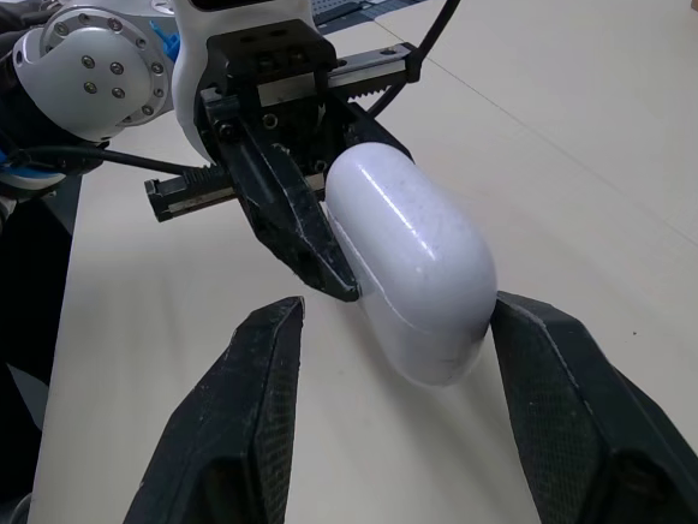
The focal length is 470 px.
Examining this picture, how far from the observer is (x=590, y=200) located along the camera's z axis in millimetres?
320

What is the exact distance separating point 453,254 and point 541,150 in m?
0.33

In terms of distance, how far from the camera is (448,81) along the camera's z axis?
0.49 m

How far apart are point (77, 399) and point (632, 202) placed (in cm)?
37.8

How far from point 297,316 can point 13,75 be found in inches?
8.35

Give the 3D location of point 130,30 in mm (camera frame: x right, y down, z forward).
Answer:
(-95, -100, 203)

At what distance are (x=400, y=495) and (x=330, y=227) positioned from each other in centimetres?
14.4

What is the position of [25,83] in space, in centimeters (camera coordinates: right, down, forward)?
(-14.7, -8.1, 21.3)

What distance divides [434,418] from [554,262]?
12.8cm

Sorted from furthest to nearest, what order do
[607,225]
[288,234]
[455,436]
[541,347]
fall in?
[607,225], [455,436], [288,234], [541,347]

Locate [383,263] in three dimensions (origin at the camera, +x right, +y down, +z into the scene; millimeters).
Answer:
(7, 0, 89)

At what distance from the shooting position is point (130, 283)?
34.4 cm

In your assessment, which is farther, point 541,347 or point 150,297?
point 150,297

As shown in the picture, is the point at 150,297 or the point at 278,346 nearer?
the point at 278,346

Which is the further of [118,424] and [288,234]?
[118,424]

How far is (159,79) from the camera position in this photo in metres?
0.21

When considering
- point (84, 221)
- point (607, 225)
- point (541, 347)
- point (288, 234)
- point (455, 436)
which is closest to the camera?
point (541, 347)

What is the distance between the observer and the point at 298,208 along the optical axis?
12.0 cm

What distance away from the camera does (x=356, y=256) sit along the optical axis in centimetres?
10.1

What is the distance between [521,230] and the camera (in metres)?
0.31

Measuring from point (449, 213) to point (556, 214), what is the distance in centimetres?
25.8

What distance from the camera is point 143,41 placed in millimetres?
207

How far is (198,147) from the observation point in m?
0.17
